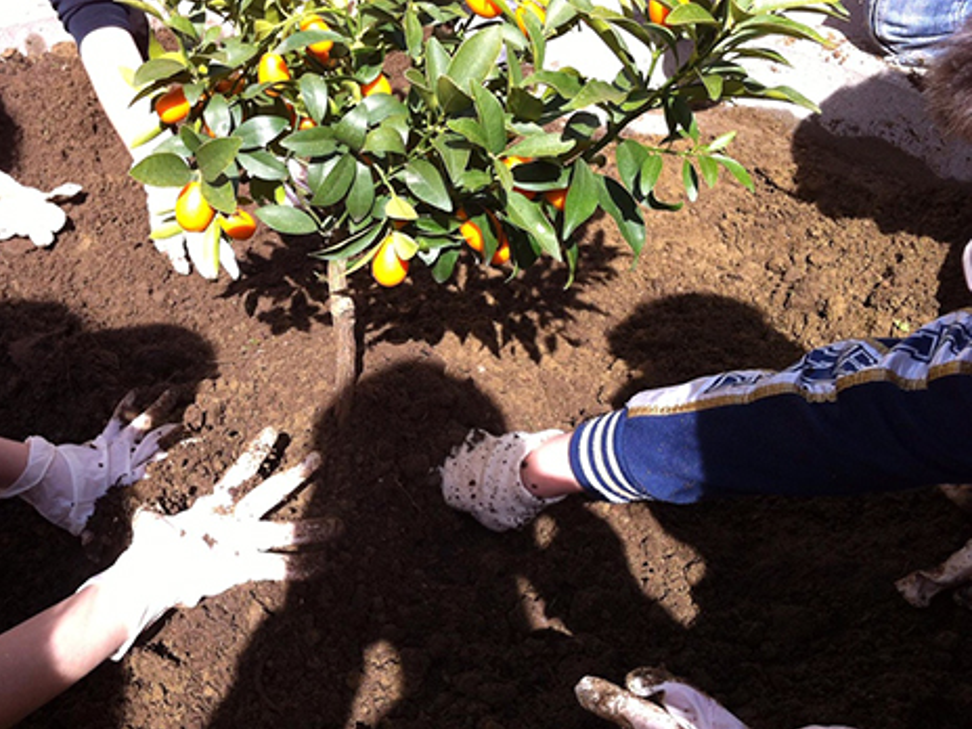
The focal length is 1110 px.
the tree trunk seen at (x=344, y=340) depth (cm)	98.0
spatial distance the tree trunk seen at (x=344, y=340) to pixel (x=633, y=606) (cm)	33.5
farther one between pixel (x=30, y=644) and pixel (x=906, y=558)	pixel (x=906, y=558)
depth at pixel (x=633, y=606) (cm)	92.5
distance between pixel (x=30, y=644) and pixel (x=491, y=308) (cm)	54.5
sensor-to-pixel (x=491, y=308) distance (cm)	110.6
